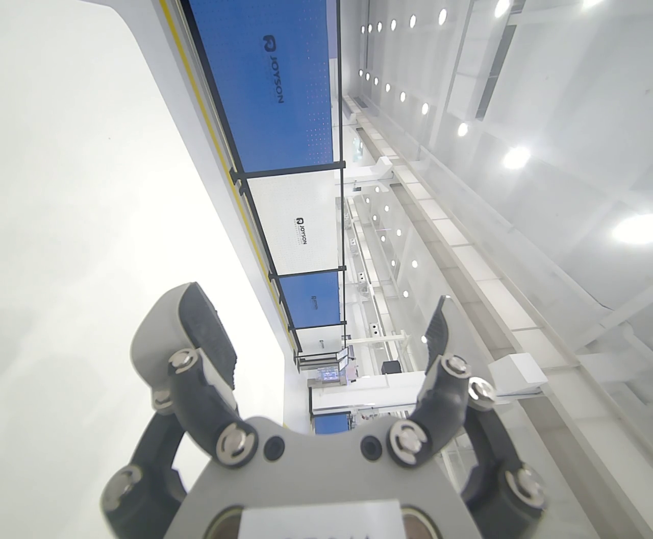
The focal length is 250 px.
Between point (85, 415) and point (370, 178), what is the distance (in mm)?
7465

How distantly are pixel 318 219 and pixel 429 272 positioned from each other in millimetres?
4780

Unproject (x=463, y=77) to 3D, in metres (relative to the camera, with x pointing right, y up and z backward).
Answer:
(3.287, 4.885, -5.323)

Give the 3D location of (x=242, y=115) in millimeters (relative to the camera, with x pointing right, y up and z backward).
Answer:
(-673, 1400, -1880)

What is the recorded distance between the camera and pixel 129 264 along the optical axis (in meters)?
0.254

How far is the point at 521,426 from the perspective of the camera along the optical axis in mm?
4197

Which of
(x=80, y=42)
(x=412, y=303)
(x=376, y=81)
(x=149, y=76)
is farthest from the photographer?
(x=376, y=81)

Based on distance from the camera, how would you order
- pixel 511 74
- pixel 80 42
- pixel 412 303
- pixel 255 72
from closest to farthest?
pixel 80 42 → pixel 255 72 → pixel 511 74 → pixel 412 303

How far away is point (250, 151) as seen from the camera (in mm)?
2073

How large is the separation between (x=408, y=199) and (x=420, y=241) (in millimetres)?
1535

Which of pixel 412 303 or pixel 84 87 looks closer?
pixel 84 87

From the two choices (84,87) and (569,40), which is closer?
(84,87)

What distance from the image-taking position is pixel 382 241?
8.250 meters

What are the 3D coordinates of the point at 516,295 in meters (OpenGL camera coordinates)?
(4.062, -0.220, -4.807)

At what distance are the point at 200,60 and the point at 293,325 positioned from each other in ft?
10.172

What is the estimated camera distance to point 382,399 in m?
4.771

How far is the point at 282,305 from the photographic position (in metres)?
3.338

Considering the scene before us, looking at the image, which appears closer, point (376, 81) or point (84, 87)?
point (84, 87)

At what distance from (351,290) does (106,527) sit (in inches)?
297.59

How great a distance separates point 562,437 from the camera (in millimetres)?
3768

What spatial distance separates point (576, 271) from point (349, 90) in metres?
10.535

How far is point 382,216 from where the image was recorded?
314.83 inches

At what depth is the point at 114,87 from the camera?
0.835 feet
